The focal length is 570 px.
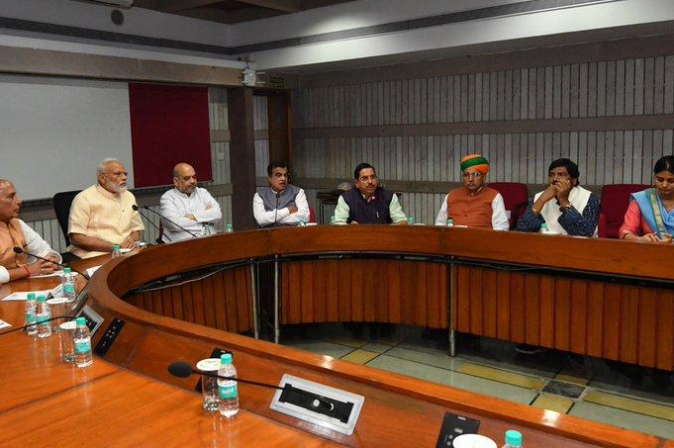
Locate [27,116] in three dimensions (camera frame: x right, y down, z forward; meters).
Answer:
(-3.11, -1.08, 5.49)

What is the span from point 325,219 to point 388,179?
1.23 metres

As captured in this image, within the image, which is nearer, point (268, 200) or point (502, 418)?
point (502, 418)

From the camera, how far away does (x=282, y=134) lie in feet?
28.2

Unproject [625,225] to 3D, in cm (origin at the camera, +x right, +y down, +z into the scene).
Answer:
(205, 1, 428)

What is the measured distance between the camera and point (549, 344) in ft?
13.0

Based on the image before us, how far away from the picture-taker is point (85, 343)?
2.14m

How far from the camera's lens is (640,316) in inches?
143

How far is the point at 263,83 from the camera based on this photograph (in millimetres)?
7603

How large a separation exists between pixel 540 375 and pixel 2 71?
520cm

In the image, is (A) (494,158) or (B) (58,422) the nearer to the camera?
(B) (58,422)

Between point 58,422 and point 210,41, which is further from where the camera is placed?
point 210,41

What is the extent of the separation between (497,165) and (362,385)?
5.67 meters

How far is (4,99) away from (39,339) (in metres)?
3.84

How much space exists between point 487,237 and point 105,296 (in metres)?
2.64

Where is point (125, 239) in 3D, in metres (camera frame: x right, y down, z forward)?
(-1.75, 0.13, 4.59)

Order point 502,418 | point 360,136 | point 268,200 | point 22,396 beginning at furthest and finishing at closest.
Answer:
point 360,136
point 268,200
point 22,396
point 502,418

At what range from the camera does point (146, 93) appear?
671cm

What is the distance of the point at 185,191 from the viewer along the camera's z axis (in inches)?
205

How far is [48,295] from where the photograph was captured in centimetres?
317

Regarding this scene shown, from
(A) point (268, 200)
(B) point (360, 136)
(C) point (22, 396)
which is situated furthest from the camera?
(B) point (360, 136)

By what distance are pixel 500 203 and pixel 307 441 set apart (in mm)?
3713

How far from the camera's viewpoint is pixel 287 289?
15.0 ft
